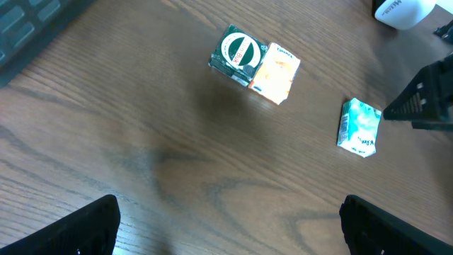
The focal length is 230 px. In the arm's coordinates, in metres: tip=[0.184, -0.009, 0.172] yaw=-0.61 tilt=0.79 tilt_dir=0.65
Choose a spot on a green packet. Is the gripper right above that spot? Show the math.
Green packet: at (238, 54)
Where the gripper would land: (179, 199)
Offset right in the picture ~ 0.061 m
Offset up in the picture ~ 0.187 m
Picture right, in the arm's axes = (cos(yaw), sin(yaw)) = (cos(-0.61), sin(-0.61)) = (0.820, -0.573)
Picture up, in the arm's axes = (-sin(yaw), cos(yaw)) = (0.573, 0.820)
Move = offset right * picture right + offset up * picture up = 0.061 * (0.820, -0.573) + 0.187 * (0.573, 0.820) = (0.157, 0.118) m
Goal = tip + move = (0.184, -0.009) + (0.157, 0.118) = (0.341, 0.109) m
Distance to move = sqrt(0.157**2 + 0.118**2) = 0.196 m
Lined up (within 0.02 m)? 0.196 >= 0.02, so no
